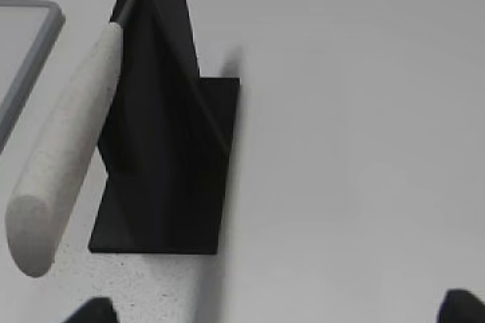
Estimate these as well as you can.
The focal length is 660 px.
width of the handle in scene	2.1 cm
